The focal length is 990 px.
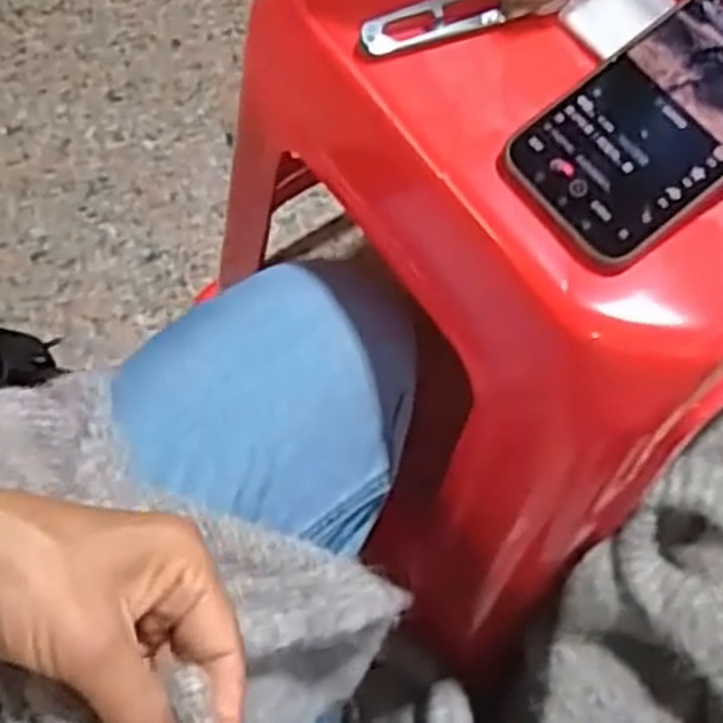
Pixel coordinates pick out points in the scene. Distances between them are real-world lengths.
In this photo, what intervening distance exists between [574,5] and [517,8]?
0.03 meters

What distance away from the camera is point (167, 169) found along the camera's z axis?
3.175ft

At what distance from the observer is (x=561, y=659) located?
2.131 ft

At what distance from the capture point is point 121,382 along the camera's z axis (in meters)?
0.51

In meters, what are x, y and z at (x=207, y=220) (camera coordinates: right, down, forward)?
(-0.147, -0.139, 0.953)

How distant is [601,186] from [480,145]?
6.0 centimetres

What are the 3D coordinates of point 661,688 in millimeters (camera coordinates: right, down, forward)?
(179, 188, 621)

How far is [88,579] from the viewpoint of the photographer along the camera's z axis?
355 millimetres

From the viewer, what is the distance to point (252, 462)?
0.52 m

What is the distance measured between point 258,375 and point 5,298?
1.591 ft

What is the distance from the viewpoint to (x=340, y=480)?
0.53 metres

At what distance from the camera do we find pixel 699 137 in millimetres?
412

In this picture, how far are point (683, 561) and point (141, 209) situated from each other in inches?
23.34

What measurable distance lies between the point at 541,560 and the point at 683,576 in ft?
0.27

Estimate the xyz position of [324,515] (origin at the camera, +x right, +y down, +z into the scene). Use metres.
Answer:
(-0.017, 0.075, 0.531)

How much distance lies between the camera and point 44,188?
3.139ft

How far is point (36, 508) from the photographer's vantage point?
0.36 m

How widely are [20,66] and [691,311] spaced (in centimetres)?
79.1
